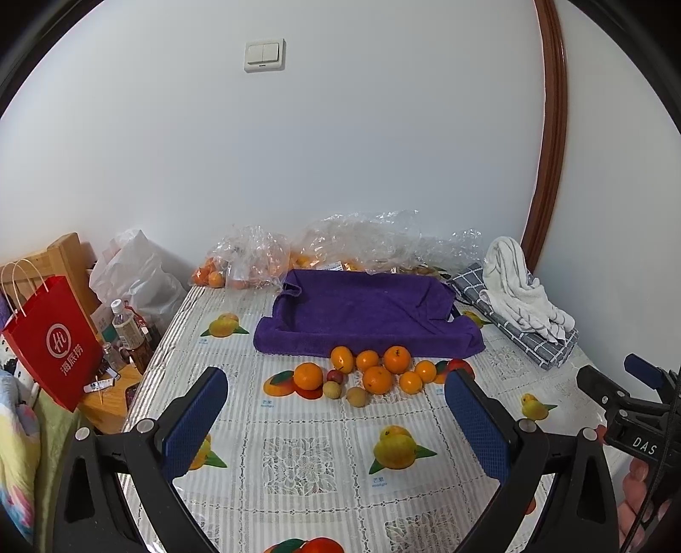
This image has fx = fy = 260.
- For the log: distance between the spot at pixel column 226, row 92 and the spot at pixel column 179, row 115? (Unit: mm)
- Approximately 130 mm.
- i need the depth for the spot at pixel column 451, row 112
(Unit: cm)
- 48.6 cm.
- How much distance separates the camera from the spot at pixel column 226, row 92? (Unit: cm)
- Estimated at 42.3 cm.
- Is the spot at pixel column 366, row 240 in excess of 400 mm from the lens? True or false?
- True
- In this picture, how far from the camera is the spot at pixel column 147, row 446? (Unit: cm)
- Approximately 5.3 cm.
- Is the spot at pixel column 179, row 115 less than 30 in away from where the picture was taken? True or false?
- True
